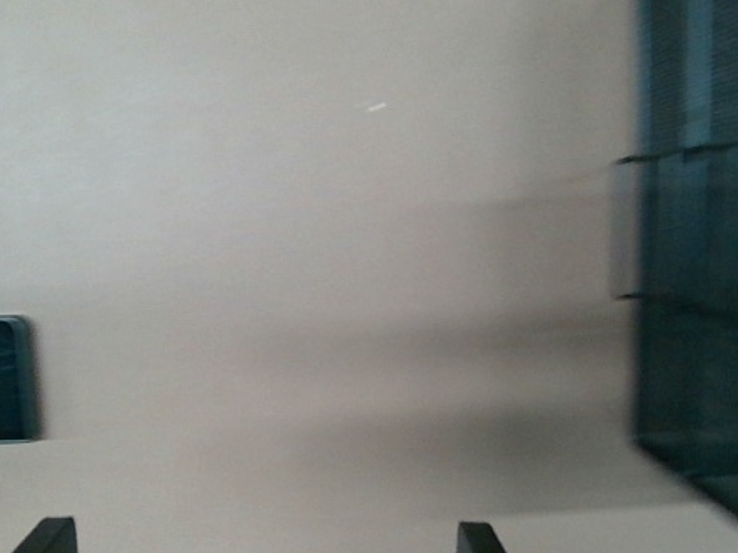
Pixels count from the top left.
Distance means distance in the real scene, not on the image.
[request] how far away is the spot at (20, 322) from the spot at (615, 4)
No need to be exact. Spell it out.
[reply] seventeen inches
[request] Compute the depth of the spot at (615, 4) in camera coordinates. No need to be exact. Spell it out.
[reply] seventeen inches
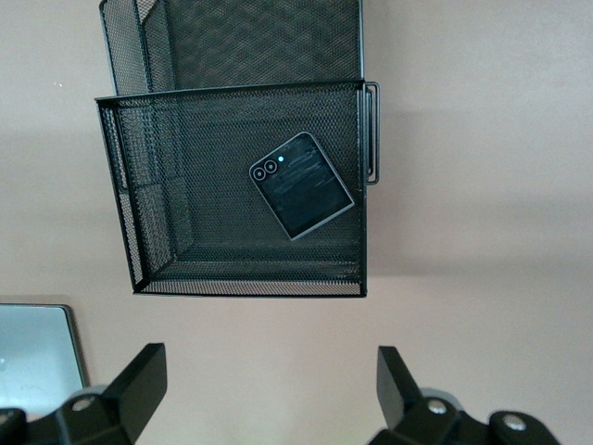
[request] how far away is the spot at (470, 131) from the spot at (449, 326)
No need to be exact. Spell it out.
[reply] eleven inches
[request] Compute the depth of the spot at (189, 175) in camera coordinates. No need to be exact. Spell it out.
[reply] nineteen inches
